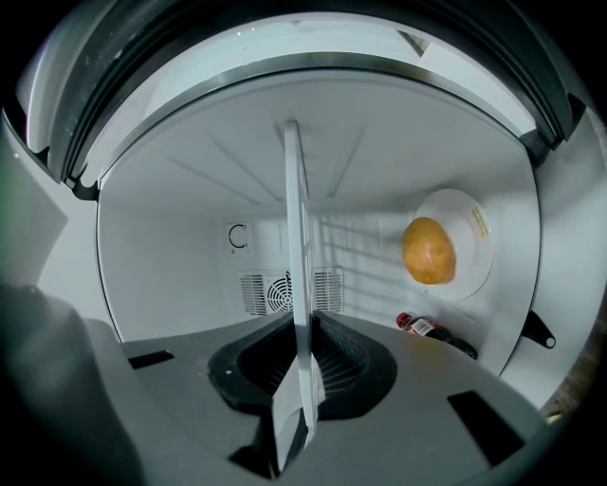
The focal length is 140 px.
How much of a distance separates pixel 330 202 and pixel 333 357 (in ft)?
0.738

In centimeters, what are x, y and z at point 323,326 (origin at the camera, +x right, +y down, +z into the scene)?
(1.3, 5.3, 8.3)

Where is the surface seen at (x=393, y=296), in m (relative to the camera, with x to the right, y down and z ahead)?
(0.177, 0.106, 0.244)

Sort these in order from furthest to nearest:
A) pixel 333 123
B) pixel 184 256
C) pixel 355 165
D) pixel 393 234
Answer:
1. pixel 393 234
2. pixel 184 256
3. pixel 355 165
4. pixel 333 123

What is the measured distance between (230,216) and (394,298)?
35.9cm

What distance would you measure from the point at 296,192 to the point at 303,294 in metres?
0.061

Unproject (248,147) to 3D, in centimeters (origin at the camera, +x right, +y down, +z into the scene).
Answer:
(-3.8, -6.6, 8.6)

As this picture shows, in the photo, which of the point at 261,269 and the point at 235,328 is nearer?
the point at 235,328

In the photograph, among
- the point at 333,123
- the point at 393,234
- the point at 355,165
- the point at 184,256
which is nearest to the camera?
the point at 333,123

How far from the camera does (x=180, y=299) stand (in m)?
0.164

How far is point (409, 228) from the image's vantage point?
0.170 m

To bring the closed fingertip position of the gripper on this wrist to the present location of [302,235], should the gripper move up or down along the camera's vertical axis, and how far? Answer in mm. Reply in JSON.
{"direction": "up", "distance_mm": 57}

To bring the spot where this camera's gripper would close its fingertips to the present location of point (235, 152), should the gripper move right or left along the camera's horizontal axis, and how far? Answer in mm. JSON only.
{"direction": "left", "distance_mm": 42}

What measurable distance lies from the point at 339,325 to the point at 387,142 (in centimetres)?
13.1

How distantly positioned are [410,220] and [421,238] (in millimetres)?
109

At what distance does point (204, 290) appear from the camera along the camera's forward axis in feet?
0.709

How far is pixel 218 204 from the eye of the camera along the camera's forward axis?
0.188 metres

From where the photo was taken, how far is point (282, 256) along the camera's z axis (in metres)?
0.261

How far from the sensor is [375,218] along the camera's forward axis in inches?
9.57

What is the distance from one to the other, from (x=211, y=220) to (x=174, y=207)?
90 mm

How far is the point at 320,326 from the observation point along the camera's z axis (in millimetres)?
87

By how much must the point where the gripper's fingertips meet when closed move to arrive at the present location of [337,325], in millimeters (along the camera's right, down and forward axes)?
(28, -2, -27)

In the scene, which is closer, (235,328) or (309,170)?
(235,328)

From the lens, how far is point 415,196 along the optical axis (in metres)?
0.201

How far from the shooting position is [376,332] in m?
0.068

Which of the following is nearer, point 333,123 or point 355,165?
point 333,123

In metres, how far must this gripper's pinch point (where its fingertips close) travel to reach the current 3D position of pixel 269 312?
0.194
